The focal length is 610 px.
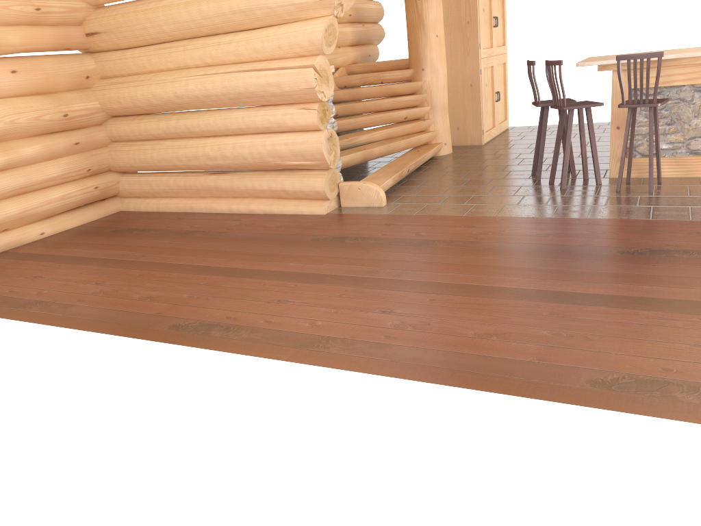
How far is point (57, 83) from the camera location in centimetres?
705

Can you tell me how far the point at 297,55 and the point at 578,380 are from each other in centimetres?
461

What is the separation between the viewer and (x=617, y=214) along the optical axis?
5.43 meters

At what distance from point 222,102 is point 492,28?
5286 mm

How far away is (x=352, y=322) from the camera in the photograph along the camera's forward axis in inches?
151

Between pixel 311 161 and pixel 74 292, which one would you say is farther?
pixel 311 161

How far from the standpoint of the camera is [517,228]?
211 inches

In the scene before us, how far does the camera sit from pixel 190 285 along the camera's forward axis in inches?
191

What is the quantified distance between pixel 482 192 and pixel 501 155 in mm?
2249

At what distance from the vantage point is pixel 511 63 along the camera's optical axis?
1368cm

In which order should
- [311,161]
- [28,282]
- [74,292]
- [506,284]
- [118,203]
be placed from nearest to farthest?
[506,284] → [74,292] → [28,282] → [311,161] → [118,203]

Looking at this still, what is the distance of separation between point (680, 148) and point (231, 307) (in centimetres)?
502

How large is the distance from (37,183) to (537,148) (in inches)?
227

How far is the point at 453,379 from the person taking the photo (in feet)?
10.1

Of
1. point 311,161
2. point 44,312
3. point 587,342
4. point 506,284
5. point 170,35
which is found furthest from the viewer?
point 170,35

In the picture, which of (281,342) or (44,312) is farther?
(44,312)

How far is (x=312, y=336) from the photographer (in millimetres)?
3714

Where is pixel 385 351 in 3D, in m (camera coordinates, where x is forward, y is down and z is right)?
(3.43, 0.50, 0.20)

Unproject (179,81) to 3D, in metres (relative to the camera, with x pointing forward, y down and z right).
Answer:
(6.80, -2.03, -1.91)

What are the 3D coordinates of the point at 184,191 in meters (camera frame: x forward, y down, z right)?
(7.41, -0.87, -2.03)

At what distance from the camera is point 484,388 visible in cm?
295

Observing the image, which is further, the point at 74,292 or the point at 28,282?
the point at 28,282

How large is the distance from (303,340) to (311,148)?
3152 mm
